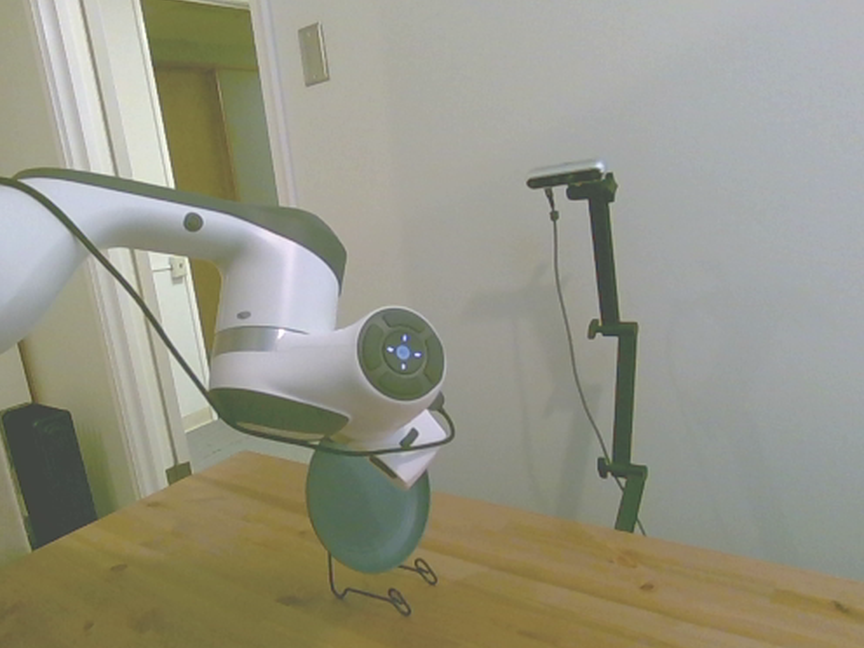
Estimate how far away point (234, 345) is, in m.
0.51
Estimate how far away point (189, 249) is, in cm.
52.1
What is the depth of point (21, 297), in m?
0.41
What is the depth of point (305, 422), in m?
0.51
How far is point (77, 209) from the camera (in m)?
0.44
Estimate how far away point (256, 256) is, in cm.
51.9
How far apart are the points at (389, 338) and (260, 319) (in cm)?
9.8
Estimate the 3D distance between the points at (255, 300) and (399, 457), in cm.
20.5
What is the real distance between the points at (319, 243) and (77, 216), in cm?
17.9
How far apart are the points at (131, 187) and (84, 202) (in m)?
0.04
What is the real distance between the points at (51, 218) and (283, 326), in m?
0.17
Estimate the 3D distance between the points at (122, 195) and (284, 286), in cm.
12.9
